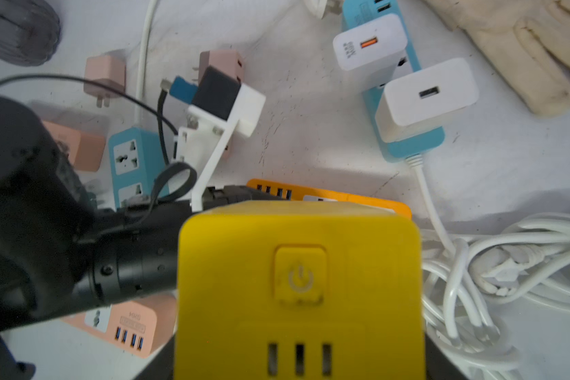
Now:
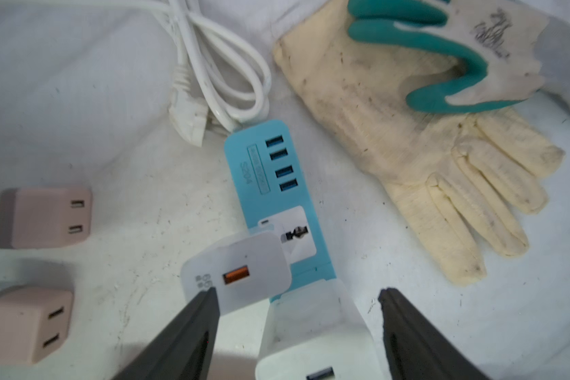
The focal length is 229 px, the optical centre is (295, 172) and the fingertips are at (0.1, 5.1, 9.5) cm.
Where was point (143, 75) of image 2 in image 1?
out of view
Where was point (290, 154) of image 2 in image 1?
[392, 7]
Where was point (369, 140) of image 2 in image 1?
out of view
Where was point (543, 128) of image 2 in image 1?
out of view
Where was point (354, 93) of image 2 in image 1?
out of view
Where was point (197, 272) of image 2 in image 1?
[344, 41]
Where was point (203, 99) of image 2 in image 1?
out of view
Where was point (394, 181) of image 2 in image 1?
[482, 27]
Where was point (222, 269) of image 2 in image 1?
[360, 39]
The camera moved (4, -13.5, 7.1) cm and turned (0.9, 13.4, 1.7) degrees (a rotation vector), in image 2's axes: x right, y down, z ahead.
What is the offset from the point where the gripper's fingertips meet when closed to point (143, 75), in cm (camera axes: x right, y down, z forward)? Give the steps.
Match in image 1: out of view, so can't triangulate
Depth by eye ≈ 20.1 cm
Right of the camera ≈ -13.4 cm
Down from the camera ≈ -7.9 cm
Offset = (right, down, depth) − fingertips = (-13.4, -7.9, 20.1) − (0.1, 5.1, 9.5) = (-13.5, -13.0, 10.6) cm
Would the fingertips close on that exact spot? no
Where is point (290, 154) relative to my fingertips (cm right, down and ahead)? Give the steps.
Match in image 1: (392, 7)
Lens distortion: small, but non-square pixels can throw off triangulation
Depth by eye ≈ 16.7 cm
Right of the camera = (x − centre x) × depth / focal length = (290 − 295) × 16.7 / 229 = -0.4 cm
Down from the camera = (y − centre y) × depth / focal length = (154 − 172) × 16.7 / 229 = -1.3 cm
Offset = (right, down, depth) − fingertips = (-0.4, -1.3, 16.7) − (0.1, 5.1, 9.5) = (-0.5, -6.4, 7.2) cm
Would the fingertips close on that exact spot? no
